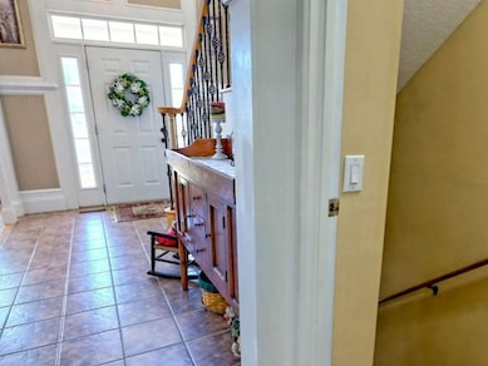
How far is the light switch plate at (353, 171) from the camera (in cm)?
119.1
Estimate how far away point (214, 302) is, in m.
2.430
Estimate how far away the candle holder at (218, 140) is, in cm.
222.9
